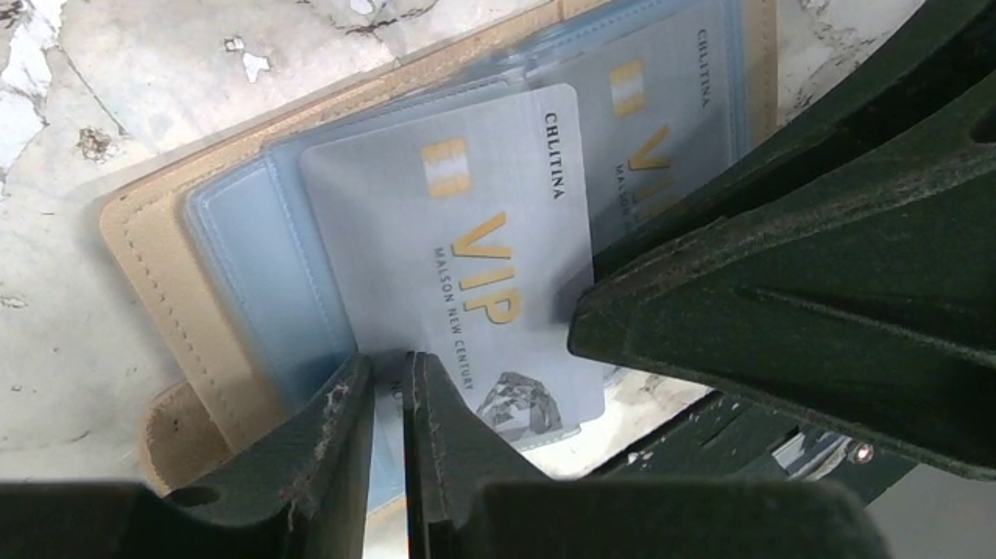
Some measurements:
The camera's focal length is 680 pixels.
**Question:** Along the image's horizontal axis, which side of the jaws does the card holder located at (139, 235) fall on?
(A) left (B) right
**Answer:** A

**Question:** The gripper should line up with the silvery card located at (460, 243); which way should it move sideways?
(A) left (B) right
**Answer:** B

